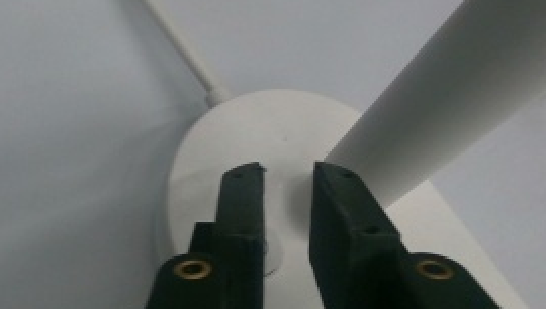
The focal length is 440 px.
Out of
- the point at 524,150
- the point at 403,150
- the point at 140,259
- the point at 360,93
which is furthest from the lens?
the point at 524,150

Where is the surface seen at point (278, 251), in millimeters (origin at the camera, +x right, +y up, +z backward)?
(1, -28, -128)

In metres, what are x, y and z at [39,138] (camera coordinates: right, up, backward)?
(-0.084, 0.006, -0.153)

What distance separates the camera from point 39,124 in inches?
6.12

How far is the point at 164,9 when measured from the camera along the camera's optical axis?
0.632 feet

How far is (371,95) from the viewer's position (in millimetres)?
227

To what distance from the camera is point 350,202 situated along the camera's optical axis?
8.2 centimetres

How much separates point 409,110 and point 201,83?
10.5 cm

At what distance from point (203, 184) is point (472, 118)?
0.076 metres

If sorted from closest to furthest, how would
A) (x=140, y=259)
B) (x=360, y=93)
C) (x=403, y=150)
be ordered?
(x=403, y=150) < (x=140, y=259) < (x=360, y=93)

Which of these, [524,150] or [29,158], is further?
[524,150]

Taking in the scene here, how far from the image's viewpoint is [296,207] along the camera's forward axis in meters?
0.138

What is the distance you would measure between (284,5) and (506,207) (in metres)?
0.153

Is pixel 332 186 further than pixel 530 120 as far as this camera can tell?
No

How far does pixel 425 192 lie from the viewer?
161 millimetres

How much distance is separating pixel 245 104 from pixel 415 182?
78mm

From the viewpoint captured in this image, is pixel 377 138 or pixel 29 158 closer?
pixel 377 138

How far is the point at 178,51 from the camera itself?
184 millimetres

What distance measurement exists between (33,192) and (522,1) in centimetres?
14.4

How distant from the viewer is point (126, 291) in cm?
13.7

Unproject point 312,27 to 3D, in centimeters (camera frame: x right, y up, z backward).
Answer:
(2.1, 6.8, -23.8)

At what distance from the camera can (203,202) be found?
0.129 metres
